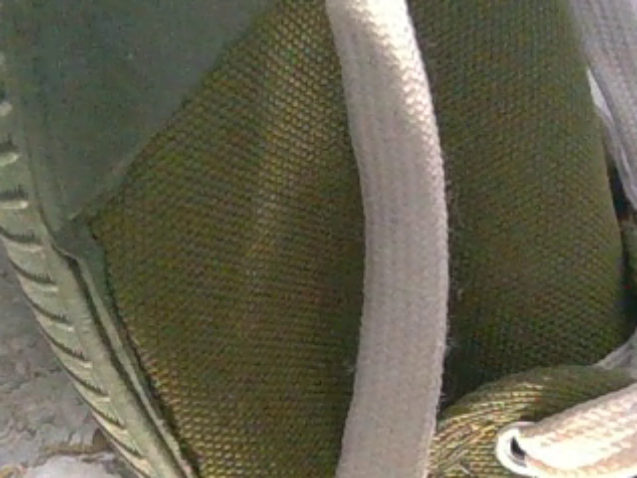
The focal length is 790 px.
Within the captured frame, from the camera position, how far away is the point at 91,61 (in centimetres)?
8.4

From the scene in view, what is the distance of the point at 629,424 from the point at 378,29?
5.8 cm

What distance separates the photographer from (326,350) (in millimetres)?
102

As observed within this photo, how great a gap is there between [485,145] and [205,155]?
0.129 ft

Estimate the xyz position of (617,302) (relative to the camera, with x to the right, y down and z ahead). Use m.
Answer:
(0.045, 0.010, 0.117)

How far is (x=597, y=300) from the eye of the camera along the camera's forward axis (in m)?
0.115

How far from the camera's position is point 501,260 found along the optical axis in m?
0.110

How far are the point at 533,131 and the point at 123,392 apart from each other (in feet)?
0.213

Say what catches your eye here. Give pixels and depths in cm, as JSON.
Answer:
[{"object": "olive shoe", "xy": [201, 286], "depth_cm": 9.2}]

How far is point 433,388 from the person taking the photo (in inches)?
3.64

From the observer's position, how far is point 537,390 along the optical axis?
10.0 centimetres

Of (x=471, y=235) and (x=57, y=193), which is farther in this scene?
(x=471, y=235)

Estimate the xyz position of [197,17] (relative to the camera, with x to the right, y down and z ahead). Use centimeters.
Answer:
(-1.3, -2.4, 8.9)

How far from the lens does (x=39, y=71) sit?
8.2cm

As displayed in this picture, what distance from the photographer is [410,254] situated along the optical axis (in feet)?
0.308

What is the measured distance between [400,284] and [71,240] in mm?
37

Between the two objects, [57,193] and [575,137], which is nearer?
[57,193]
